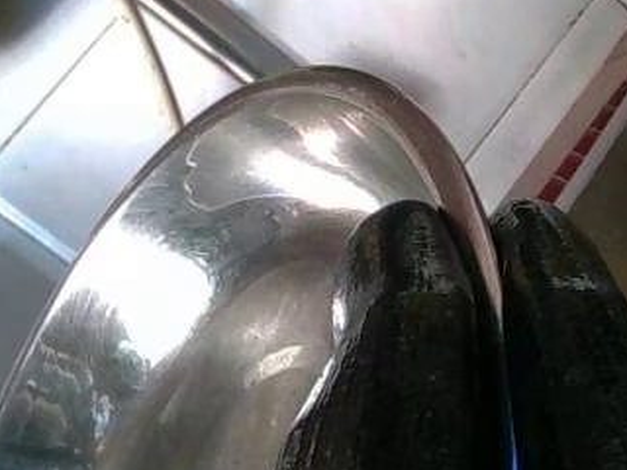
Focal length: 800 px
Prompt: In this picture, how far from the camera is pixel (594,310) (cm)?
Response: Around 7.0 cm.

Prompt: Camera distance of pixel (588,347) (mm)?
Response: Around 66 mm.

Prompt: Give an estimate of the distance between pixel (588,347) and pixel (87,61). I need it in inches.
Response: Around 19.4 in.

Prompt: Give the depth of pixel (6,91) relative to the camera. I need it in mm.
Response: Around 511 mm.

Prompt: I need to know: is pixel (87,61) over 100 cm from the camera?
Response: Nope.

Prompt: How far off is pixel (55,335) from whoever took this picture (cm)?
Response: Around 22.1 cm.

